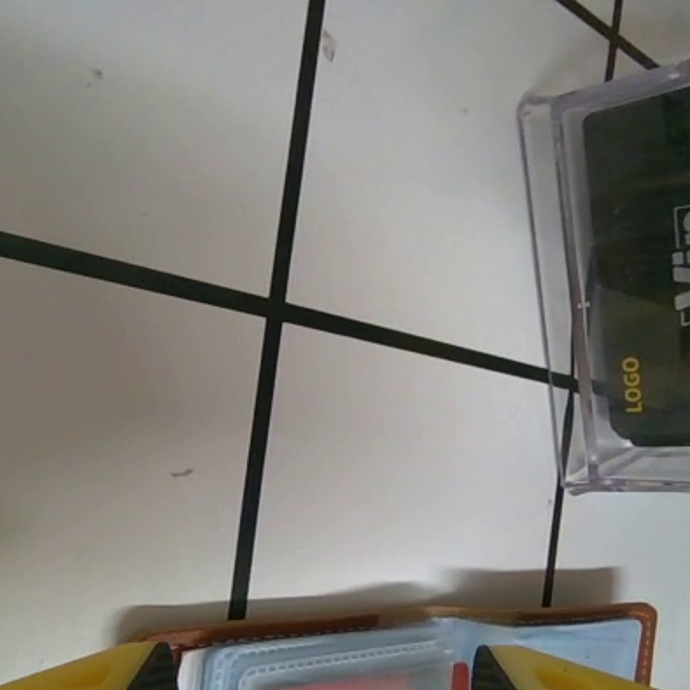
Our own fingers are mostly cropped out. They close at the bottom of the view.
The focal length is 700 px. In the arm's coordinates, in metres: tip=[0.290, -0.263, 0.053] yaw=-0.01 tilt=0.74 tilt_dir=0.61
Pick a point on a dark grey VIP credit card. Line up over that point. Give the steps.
Dark grey VIP credit card: at (661, 149)
Where the gripper would land: (178, 596)
Offset right in the image ≈ 0.116 m
Offset up in the image ≈ 0.098 m
Image right, in the arm's axes = (cos(yaw), sin(yaw)) = (cos(-0.01), sin(-0.01)) = (1.000, -0.010)
Image up, in the arm's axes = (-sin(yaw), cos(yaw)) = (0.010, 1.000)
Move = offset right × image right + offset up × image up = 0.116 × (1.000, -0.010) + 0.098 × (0.010, 1.000) = (0.117, 0.097) m
Goal = tip + move = (0.290, -0.263) + (0.117, 0.097) = (0.407, -0.166) m
Distance to move = √(0.117² + 0.097²) = 0.152 m
Lined up already (within 0.02 m)? 0.152 ≥ 0.02, so no
